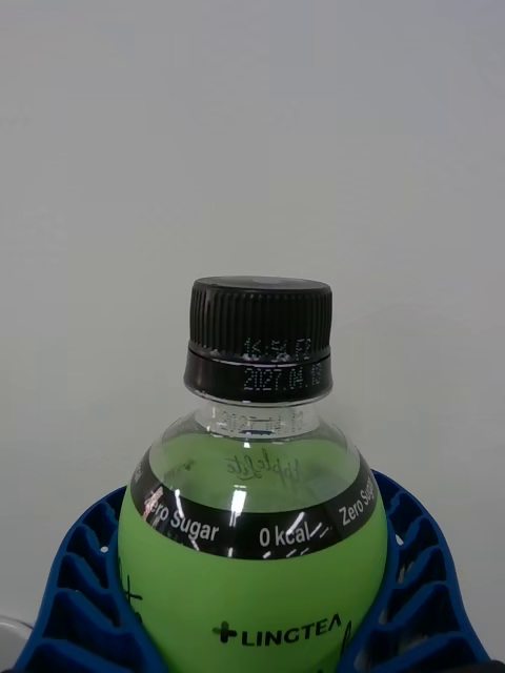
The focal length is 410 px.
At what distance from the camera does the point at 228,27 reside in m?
0.230

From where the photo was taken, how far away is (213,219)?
233 mm

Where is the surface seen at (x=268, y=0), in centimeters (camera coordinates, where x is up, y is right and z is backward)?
(18.9, 1.0, -22.9)

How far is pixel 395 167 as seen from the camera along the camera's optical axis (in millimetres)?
225

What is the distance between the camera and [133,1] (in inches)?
9.22

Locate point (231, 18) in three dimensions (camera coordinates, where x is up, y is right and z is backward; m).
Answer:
(0.180, -0.011, -0.230)

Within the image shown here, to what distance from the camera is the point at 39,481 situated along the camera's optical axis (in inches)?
9.83

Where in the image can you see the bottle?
(259,525)

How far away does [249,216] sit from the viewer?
232 millimetres

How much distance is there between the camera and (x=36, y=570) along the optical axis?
0.256m

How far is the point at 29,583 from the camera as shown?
0.258 m
